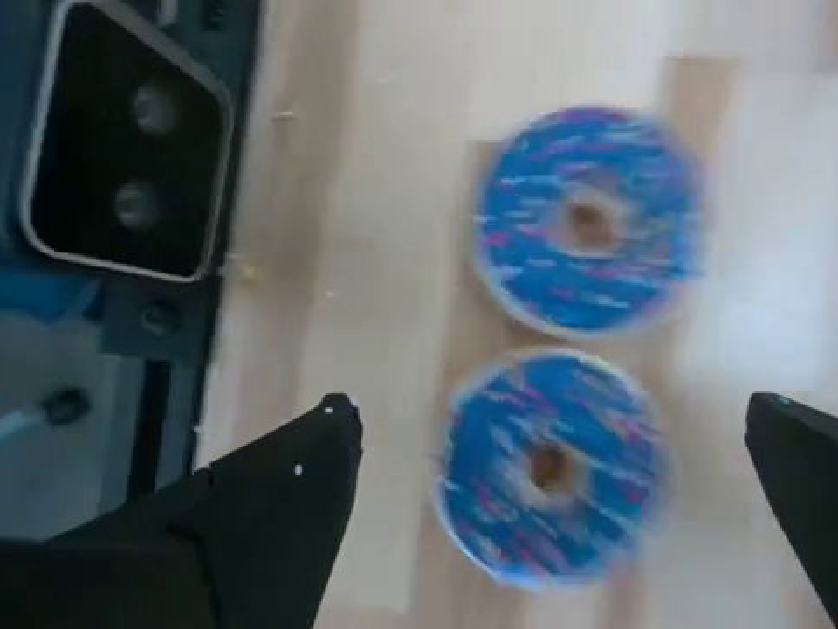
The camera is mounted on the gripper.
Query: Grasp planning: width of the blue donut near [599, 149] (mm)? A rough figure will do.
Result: 45mm
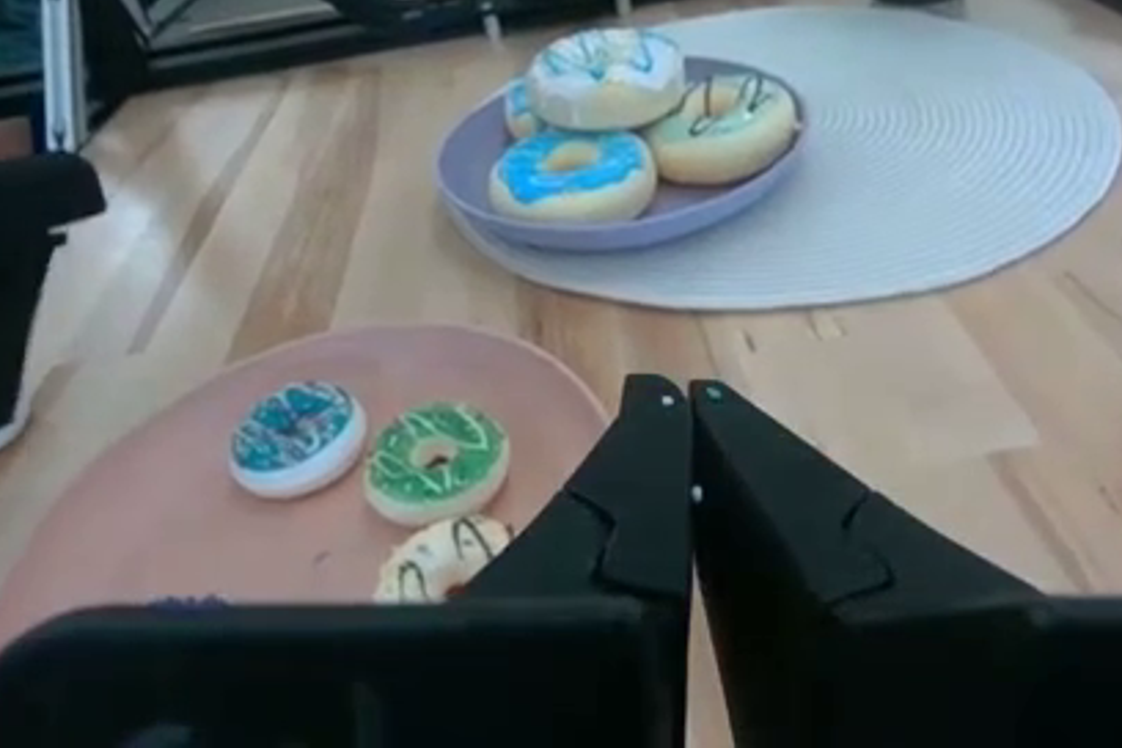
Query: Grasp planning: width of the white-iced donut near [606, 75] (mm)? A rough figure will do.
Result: 77mm
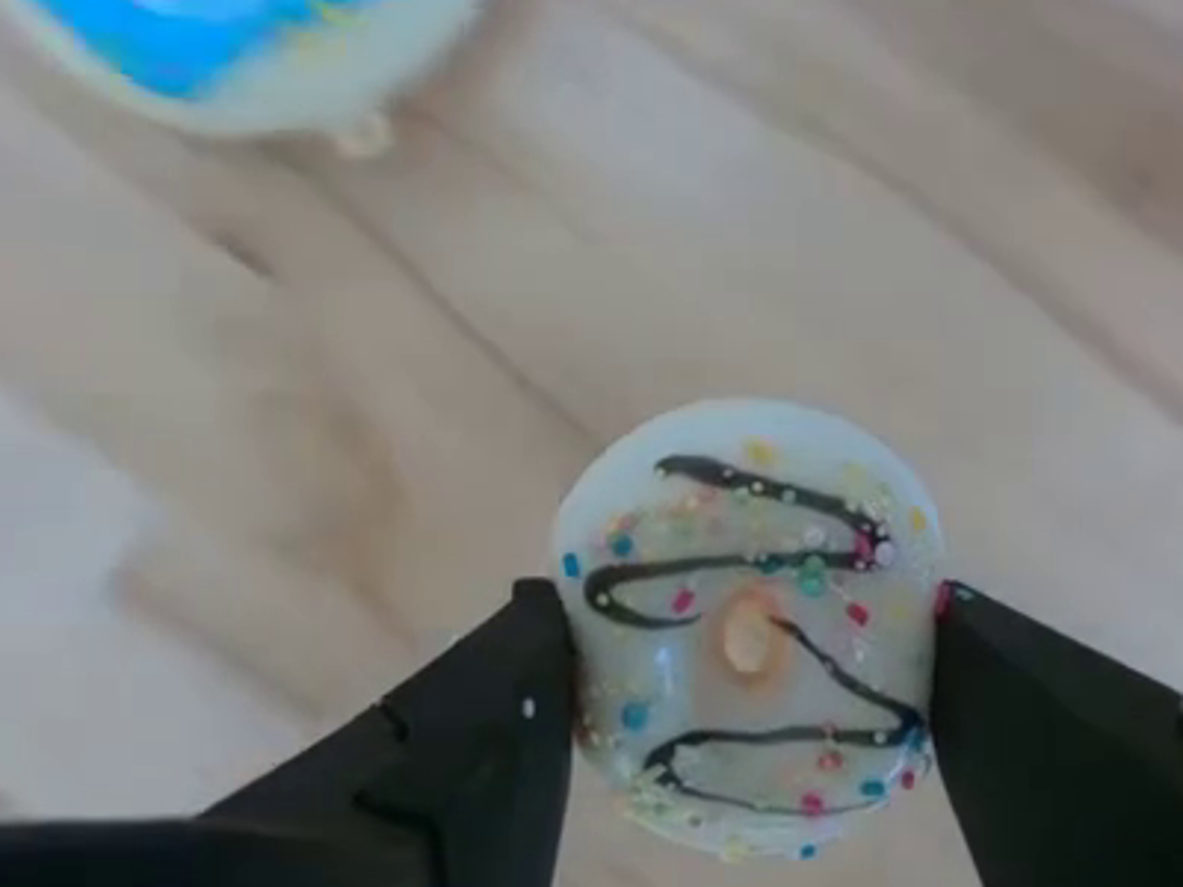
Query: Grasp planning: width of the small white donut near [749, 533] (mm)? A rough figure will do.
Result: 37mm
